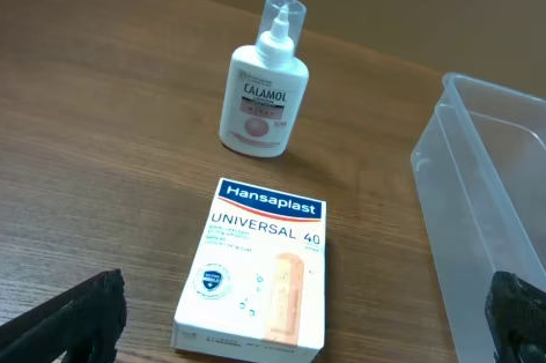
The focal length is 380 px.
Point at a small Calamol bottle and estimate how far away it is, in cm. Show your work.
Position in the image: (267, 74)
Endpoints: (229, 68), (305, 83)
Size in pixels = sqrt((305 - 229)**2 + (83 - 68)**2) = 77 px
Real size ~ 6.1 cm
Distance = focal length * real size / size in pixels = 380 * 6.1 / 77 = 30.1 cm
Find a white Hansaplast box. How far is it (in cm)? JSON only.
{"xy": [250, 317], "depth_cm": 20.3}
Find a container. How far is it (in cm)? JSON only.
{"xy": [511, 172], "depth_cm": 39.8}
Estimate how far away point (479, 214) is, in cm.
26.6
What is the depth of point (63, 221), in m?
0.252
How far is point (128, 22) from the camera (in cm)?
46.3
